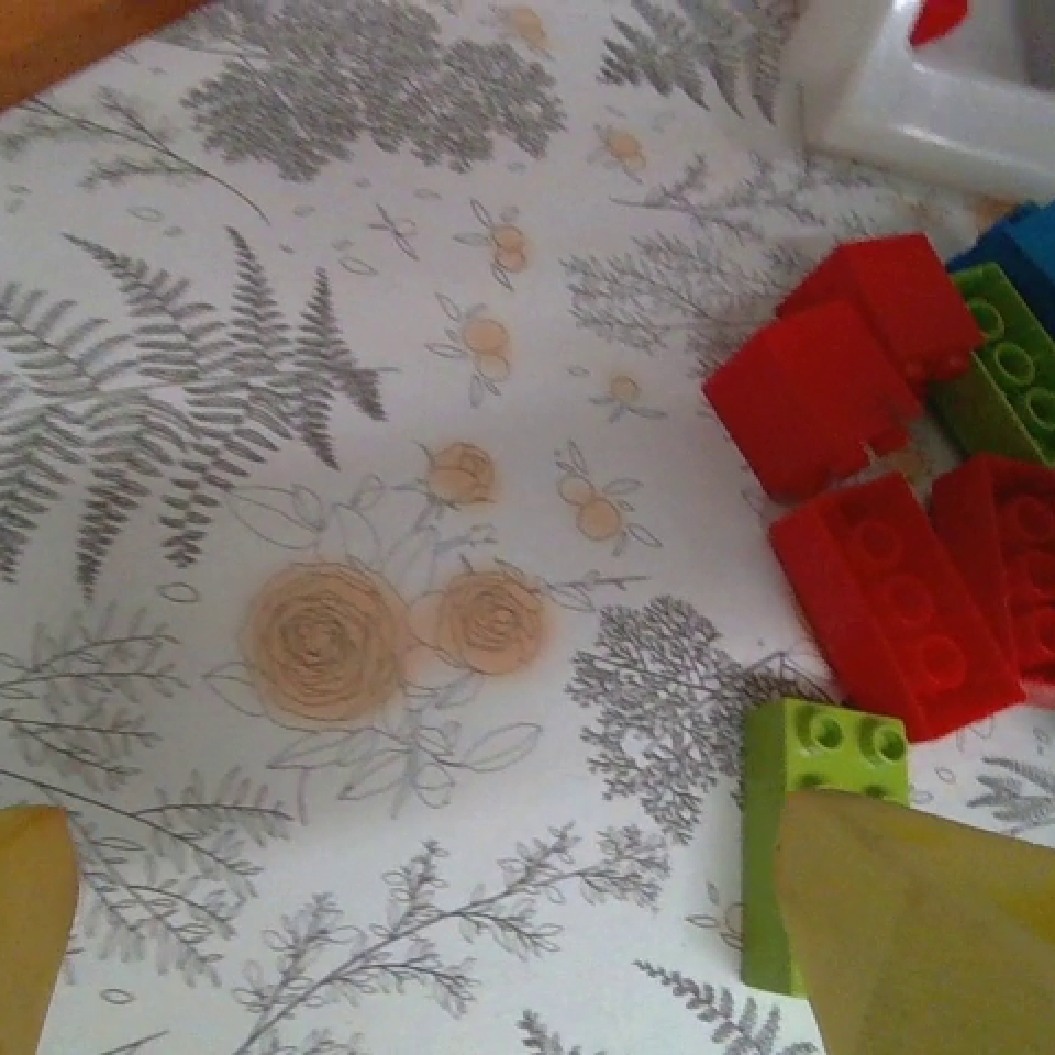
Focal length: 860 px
wondering how long the red plastic lego brick at (891,609) is
6.4cm
depth from camera for the red plastic lego brick at (891,609)
21.1cm
Does the red plastic lego brick at (891,609) surpass 9cm in width?
nope
